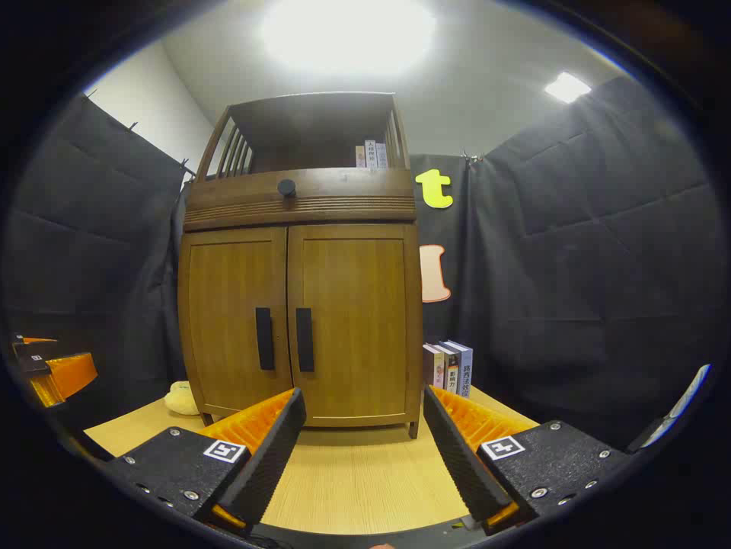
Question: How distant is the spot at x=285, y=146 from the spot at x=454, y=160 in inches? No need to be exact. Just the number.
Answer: 42

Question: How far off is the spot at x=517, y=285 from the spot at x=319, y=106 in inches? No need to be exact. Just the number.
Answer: 43

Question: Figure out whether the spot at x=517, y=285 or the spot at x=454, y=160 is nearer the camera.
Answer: spot at x=517, y=285

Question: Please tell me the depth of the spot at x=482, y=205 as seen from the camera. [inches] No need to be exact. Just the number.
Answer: 46

